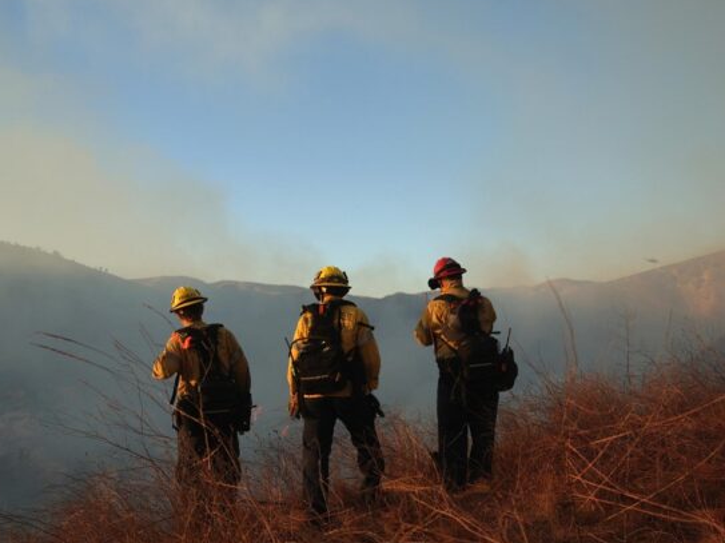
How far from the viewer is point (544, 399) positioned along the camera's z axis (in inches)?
204

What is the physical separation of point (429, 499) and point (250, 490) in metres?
1.10

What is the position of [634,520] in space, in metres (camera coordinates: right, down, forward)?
(1.55, 1.43, 3.17)

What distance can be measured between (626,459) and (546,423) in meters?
1.44

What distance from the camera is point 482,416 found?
4899 mm

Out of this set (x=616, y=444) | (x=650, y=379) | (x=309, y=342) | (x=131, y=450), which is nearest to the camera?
(x=131, y=450)

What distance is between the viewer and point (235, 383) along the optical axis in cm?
481

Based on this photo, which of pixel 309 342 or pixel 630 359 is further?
pixel 630 359

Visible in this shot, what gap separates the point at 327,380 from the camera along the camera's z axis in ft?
14.6

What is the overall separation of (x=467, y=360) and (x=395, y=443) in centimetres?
103

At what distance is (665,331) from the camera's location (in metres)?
6.72

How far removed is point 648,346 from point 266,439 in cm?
450

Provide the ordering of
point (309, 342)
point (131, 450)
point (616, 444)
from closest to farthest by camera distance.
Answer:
point (131, 450)
point (616, 444)
point (309, 342)

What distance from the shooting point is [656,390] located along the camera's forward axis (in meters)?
5.24

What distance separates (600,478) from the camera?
357 cm

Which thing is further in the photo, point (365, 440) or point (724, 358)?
point (724, 358)

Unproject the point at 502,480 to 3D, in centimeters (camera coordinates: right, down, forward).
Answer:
(111, 167, 445)

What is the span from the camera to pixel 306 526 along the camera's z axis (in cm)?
332

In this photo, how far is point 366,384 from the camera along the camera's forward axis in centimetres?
475

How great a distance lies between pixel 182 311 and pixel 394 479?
2.26 metres

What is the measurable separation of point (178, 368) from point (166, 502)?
65.4 inches

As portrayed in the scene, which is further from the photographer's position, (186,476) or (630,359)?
(630,359)

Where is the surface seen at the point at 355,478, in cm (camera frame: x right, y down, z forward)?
(-6, 178, 481)
